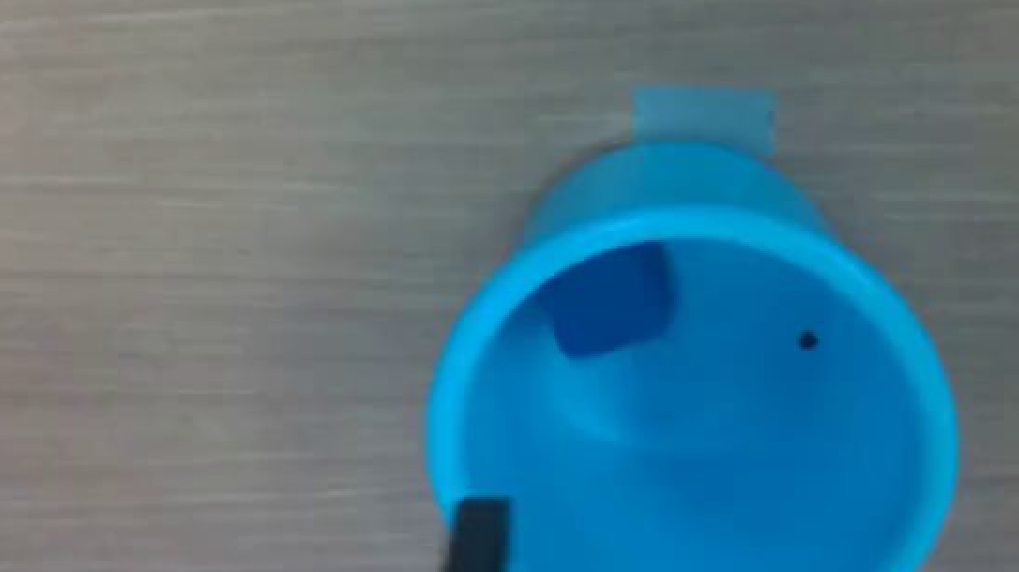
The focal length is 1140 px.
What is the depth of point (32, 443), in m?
0.313
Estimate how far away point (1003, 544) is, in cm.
30.2
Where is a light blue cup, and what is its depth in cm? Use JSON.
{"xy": [760, 439], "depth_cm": 28.0}
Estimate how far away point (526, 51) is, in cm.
27.2
